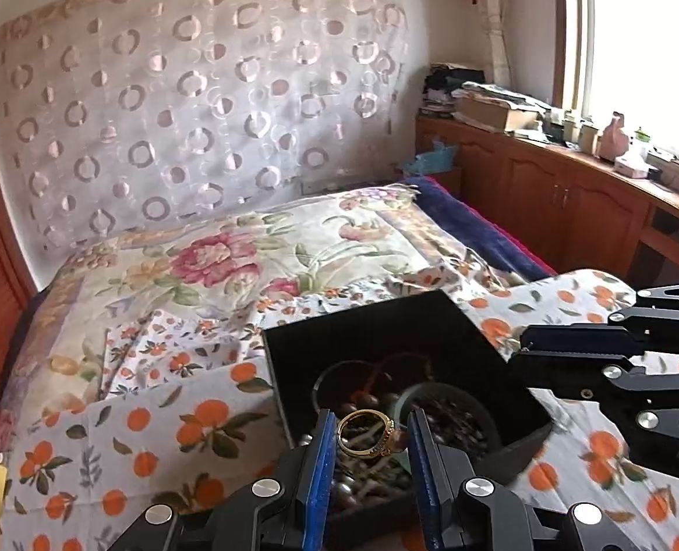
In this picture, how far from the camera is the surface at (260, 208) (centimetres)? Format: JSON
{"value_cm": 203.2}
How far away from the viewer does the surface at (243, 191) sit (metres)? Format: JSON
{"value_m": 1.949}
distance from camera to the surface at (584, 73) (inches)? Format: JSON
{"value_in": 53.8}
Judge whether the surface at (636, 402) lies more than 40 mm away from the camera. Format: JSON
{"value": true}
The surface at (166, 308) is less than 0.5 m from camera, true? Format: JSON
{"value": false}
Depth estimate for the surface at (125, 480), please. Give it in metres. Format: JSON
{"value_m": 0.182}
